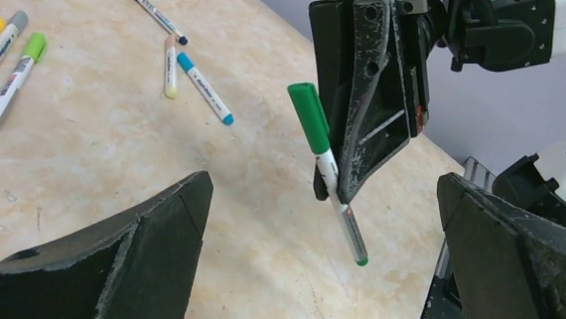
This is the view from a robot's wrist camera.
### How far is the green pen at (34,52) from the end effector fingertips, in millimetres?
Looks like 357 millimeters.

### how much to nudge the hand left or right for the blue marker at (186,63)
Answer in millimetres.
Probably 174 millimeters to the left.

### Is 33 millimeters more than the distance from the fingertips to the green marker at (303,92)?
no

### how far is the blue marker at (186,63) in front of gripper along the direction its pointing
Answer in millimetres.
Something like 293 millimeters.

